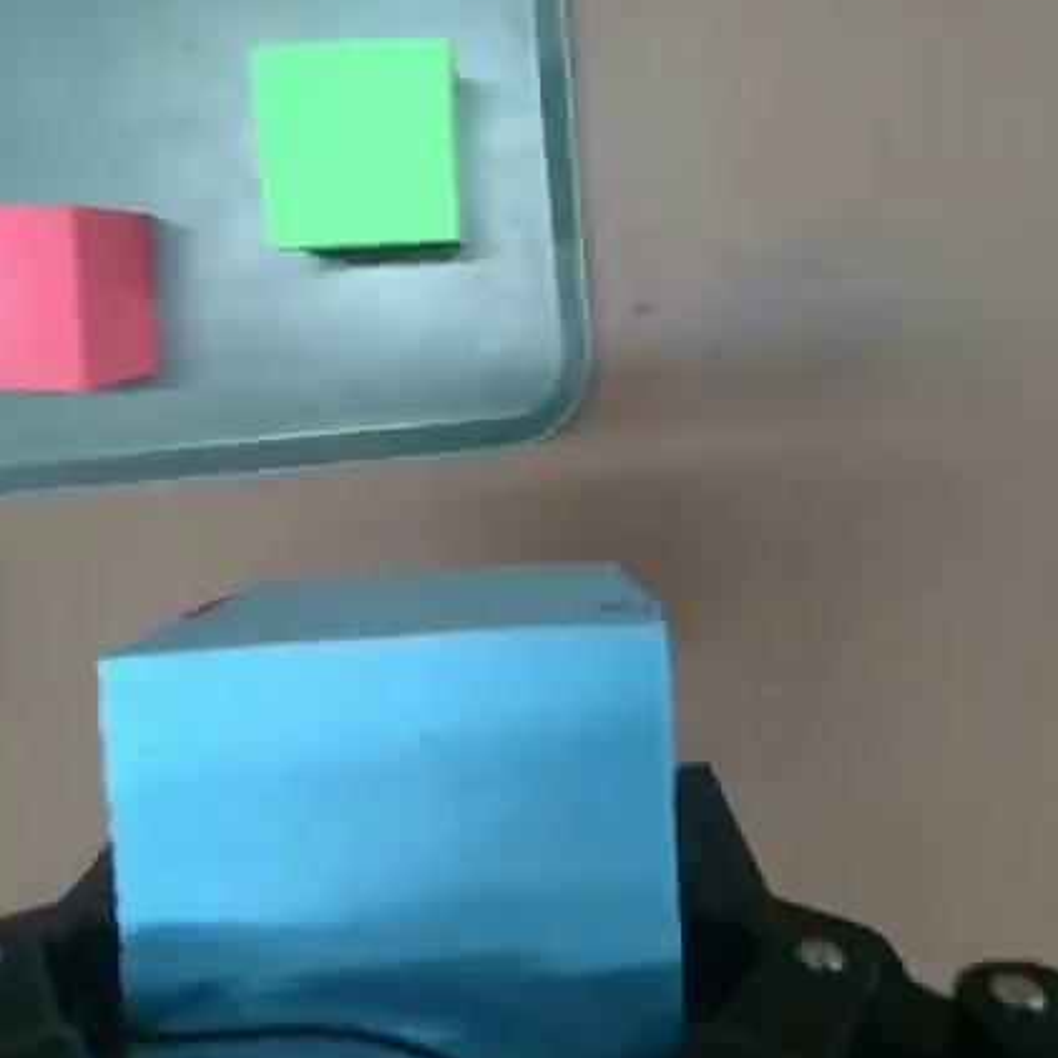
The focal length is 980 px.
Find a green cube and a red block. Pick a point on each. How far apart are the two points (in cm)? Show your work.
Green cube: pixel (353, 114), depth ≈ 29.4 cm
Red block: pixel (23, 297), depth ≈ 30.8 cm
Gap across the image ≈ 11.9 cm
Depth gap = 30.8 − 29.4 = 1.4 cm
Straight-line distance = √(gap across the image² + depth gap²) = √(11.9² + 1.4²) = 12.0 cm
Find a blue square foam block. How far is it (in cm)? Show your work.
Location: (390, 787)
Opposite edges: (114, 843), (671, 821)
Apparent span = √((671 − 114)² + (843 − 821)²) = 557 px
Actual span ≈ 6.1 cm
Distance from the camera = focal length × actual span ÷ apparent span = 980 × 6.1 ÷ 557 = 10.7 cm
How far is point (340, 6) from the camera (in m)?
0.35
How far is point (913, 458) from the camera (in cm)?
37.8
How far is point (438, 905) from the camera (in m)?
0.10
